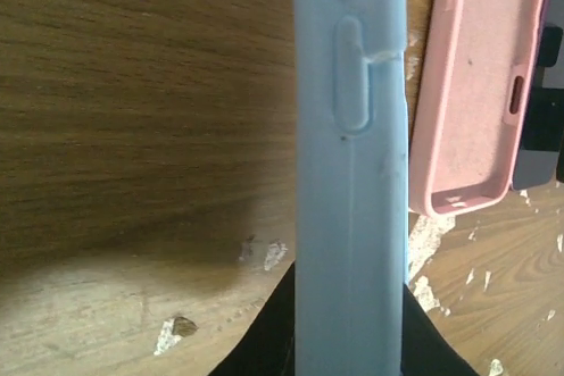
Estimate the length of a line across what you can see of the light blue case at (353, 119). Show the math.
Actual size ~ 1.5 cm
Edge pixels: (299, 121), (407, 119)
Size in pixels = sqrt((407 - 299)**2 + (121 - 119)**2) = 108 px
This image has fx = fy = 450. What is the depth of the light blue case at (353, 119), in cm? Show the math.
Depth = focal length * actual size / size in pixels = 450 * 1.5 / 108 = 6.2 cm
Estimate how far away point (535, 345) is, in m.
0.360
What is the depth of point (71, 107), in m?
0.088
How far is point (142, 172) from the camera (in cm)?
10.1
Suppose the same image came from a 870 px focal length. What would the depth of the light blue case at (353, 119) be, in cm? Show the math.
Depth = focal length * actual size / size in pixels = 870 * 1.5 / 108 = 12.1 cm
